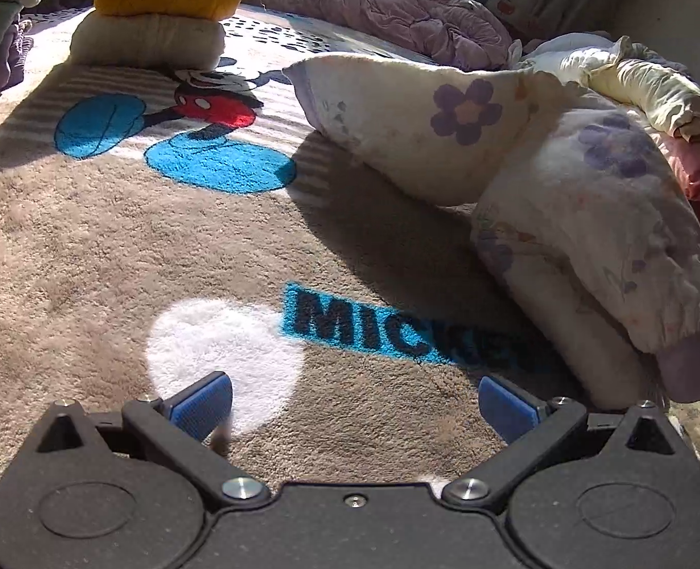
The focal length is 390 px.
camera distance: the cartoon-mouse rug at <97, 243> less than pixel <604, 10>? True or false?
True.
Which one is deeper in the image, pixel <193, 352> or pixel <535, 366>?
Pixel <535, 366>.
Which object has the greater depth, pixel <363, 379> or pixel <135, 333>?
Pixel <363, 379>.
